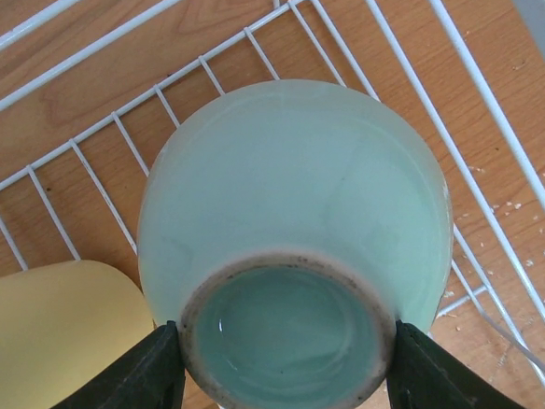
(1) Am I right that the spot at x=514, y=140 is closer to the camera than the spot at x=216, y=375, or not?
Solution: no
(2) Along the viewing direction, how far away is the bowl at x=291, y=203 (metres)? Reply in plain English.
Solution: The distance between the camera and the bowl at x=291, y=203 comes out to 0.09 metres.
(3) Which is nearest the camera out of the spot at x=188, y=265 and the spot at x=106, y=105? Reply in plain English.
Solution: The nearer to the camera, of the spot at x=188, y=265 and the spot at x=106, y=105, is the spot at x=188, y=265.
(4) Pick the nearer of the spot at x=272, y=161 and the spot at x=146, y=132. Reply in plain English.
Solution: Out of the spot at x=272, y=161 and the spot at x=146, y=132, closest to the camera is the spot at x=272, y=161.
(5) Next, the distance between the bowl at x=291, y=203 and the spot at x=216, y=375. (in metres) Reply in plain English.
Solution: As the crow flies, the bowl at x=291, y=203 to the spot at x=216, y=375 is 0.05 metres.
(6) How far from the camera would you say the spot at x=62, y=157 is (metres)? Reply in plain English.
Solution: The spot at x=62, y=157 lies at roughly 0.22 metres from the camera.
